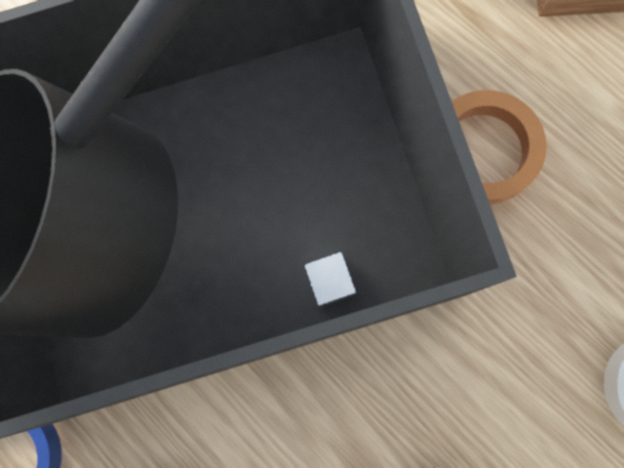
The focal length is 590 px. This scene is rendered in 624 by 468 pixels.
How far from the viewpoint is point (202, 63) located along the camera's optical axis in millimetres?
586

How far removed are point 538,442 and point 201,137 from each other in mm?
427

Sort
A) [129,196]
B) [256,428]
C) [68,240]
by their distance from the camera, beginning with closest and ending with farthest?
[68,240]
[129,196]
[256,428]

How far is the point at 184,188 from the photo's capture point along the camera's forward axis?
587 mm

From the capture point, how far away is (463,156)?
407mm

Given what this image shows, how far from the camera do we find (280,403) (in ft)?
1.801

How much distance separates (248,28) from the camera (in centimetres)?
55.0

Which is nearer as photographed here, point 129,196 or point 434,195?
point 129,196

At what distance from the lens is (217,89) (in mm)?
604

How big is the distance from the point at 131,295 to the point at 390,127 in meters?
0.314

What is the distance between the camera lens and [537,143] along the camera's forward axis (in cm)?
55.6

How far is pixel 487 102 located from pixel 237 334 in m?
0.324

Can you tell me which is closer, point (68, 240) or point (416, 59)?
point (68, 240)

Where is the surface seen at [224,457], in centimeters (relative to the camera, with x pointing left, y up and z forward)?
(8.0, -20.4, 54.3)

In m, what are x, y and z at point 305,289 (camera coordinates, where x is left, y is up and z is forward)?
(0.006, -0.052, 0.564)

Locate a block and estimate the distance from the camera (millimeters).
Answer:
[330, 280], 536 millimeters

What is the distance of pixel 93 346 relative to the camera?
0.564 meters

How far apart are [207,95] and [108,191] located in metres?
0.271
